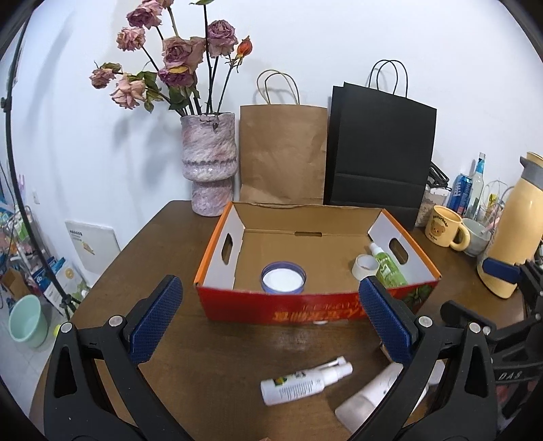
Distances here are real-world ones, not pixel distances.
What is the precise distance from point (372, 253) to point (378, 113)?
0.950ft

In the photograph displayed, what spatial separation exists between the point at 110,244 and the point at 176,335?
75.6cm

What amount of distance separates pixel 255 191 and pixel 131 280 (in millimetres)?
342

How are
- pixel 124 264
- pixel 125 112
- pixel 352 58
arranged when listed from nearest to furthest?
pixel 124 264 < pixel 352 58 < pixel 125 112

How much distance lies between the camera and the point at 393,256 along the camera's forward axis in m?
0.332

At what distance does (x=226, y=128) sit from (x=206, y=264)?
29.4cm

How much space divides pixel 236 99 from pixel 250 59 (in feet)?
0.376

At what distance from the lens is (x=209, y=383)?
163 mm

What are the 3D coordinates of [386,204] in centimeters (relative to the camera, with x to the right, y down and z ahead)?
(27.5, -2.5, 44.3)

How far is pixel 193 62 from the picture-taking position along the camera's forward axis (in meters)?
0.267

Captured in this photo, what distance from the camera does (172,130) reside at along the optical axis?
502 mm

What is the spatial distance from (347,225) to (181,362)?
0.390 metres

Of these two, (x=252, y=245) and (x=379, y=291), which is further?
(x=252, y=245)

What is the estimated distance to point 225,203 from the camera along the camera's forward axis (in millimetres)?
489

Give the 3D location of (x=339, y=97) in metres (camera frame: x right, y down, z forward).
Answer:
(0.147, -0.250, 0.377)

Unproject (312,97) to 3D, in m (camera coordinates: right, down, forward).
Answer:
(0.104, -0.288, 0.448)

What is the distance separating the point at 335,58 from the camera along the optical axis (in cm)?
39.0

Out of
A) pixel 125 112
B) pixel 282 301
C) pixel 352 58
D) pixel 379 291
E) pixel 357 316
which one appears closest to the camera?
pixel 379 291

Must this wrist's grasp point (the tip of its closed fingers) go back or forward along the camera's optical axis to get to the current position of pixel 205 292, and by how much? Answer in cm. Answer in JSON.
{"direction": "forward", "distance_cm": 7.9}

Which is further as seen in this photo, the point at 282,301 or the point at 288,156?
the point at 288,156

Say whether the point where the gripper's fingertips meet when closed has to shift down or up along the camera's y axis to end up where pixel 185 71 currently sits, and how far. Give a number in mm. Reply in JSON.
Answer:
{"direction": "up", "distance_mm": 274}

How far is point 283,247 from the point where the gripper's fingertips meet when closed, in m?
0.264

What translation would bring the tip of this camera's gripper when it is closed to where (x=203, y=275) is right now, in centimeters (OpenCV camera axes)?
(-7.6, 3.4, 9.4)

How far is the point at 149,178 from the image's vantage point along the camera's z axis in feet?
1.862

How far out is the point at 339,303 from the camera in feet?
0.710

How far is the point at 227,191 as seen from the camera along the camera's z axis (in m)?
0.490

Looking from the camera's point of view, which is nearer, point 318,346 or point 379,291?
point 379,291
